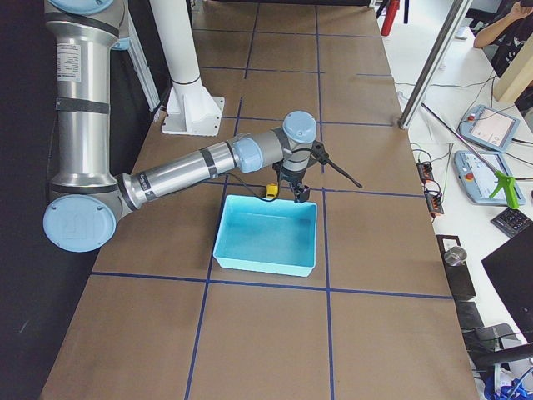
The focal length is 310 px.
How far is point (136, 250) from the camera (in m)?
1.09
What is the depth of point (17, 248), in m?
0.82
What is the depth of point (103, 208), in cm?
57.6
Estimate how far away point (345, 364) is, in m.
0.88
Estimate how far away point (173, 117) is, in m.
1.46
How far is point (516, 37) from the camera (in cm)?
196.2
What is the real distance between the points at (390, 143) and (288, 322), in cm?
90.8
